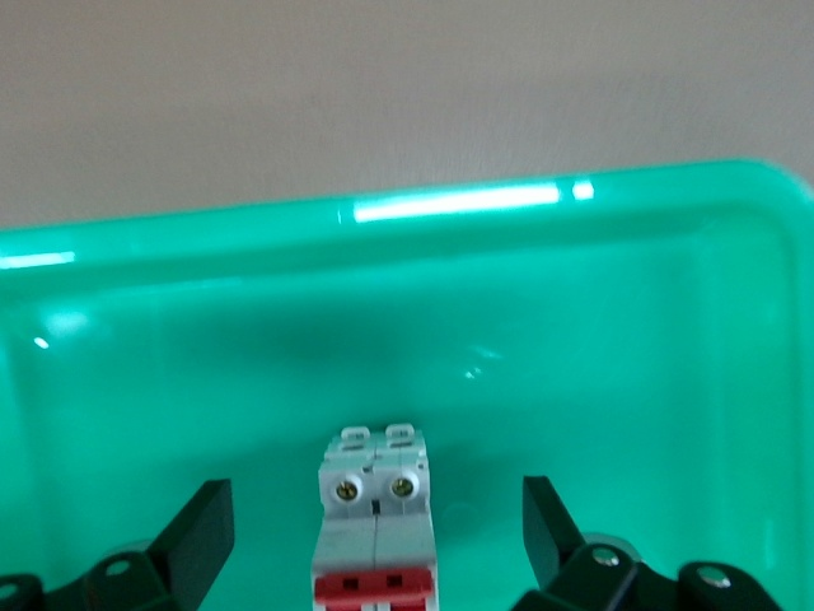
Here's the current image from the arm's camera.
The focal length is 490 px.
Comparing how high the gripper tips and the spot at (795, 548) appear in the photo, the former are higher.
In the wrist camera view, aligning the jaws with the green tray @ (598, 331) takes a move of 8.7 cm to the right and 4.6 cm up.
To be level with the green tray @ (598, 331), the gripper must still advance 3.8 cm.
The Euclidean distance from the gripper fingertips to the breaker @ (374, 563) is 3.3 cm.
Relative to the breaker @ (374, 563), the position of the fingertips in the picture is higher.
